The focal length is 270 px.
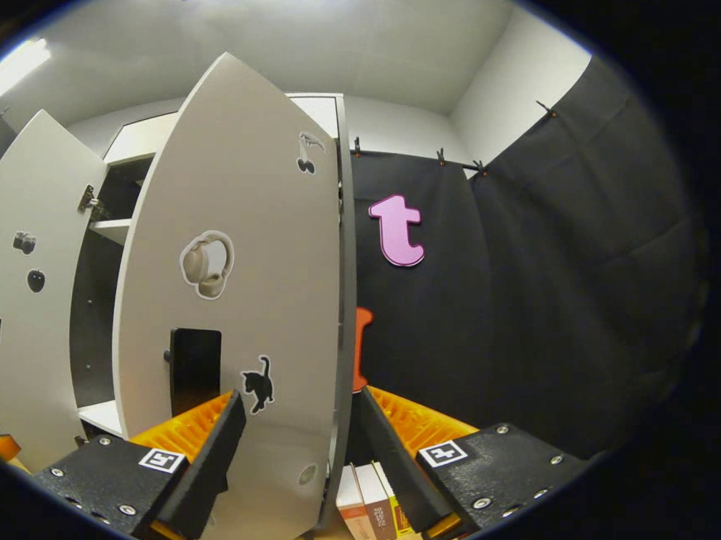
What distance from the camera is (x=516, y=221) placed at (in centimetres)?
75.1

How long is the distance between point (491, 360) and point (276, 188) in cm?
81.4

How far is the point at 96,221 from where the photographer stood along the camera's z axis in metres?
0.312

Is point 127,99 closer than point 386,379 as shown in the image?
No

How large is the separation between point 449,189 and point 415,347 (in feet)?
2.075

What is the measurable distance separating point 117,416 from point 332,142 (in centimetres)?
73.2

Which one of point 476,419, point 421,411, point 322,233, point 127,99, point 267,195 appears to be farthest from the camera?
point 127,99

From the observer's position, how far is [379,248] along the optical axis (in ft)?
2.727

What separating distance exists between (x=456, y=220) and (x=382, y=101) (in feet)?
4.344

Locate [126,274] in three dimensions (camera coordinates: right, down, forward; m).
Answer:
(-0.127, 0.004, 0.103)

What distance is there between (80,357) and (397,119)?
1963 millimetres

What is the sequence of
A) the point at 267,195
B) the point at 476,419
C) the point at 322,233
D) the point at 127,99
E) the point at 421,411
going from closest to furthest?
the point at 421,411 < the point at 267,195 < the point at 322,233 < the point at 476,419 < the point at 127,99

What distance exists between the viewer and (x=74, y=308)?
264mm

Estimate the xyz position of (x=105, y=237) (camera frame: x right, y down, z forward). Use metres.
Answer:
(-0.522, -0.078, 0.355)

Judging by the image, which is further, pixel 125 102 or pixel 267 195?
pixel 125 102

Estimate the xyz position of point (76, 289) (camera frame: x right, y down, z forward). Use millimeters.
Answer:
(-513, 48, 271)

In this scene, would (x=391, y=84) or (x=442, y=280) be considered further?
(x=391, y=84)

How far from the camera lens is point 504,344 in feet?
2.344

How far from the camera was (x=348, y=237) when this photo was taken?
12.39 inches

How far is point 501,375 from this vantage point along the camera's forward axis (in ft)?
2.256

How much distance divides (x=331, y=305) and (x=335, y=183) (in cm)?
18.5

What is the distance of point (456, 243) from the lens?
0.841 metres

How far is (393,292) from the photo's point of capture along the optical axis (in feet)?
2.603
